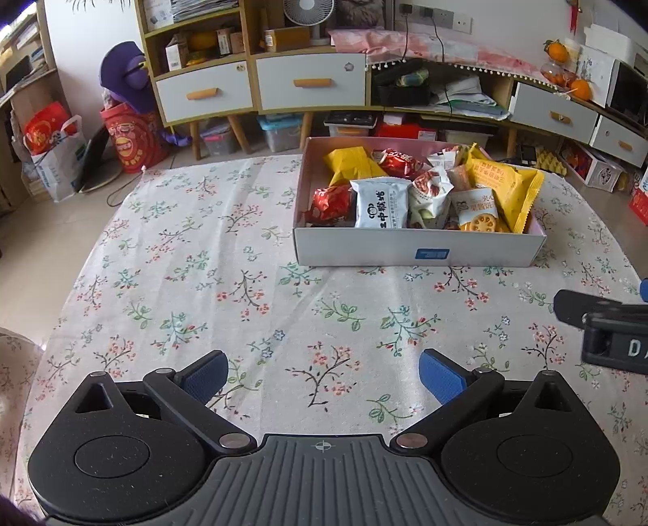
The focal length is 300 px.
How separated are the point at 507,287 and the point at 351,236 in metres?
0.17

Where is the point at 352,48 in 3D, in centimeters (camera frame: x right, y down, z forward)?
(8.8, -75.4, 77.2)

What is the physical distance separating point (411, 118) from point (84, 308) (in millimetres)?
1141

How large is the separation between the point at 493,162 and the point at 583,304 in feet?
0.75

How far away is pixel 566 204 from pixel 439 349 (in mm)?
374

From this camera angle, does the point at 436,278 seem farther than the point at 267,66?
No

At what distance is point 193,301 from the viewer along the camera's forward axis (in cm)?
27.4

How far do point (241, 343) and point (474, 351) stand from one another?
19.4 centimetres

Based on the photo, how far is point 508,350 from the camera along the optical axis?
0.22 meters

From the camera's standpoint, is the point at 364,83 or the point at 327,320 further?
the point at 364,83

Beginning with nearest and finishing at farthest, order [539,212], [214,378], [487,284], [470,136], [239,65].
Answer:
[214,378] → [487,284] → [539,212] → [239,65] → [470,136]

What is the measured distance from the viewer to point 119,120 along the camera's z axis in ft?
3.07

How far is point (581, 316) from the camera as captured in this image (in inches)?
4.59

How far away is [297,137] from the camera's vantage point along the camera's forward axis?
1.09m

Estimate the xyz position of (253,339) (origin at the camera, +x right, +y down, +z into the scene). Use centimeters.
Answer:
(-6.0, 5.0, 24.6)

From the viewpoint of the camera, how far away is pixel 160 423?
0.198 ft

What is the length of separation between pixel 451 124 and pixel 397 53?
349mm

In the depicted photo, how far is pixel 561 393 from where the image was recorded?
0.07 m

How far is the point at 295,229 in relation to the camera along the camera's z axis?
0.25 meters

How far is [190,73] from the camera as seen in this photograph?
0.81m

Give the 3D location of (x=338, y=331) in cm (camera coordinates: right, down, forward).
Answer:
(1.1, 4.2, 24.7)

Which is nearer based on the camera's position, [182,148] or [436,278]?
[436,278]

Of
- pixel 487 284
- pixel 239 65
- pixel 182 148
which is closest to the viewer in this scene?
pixel 487 284
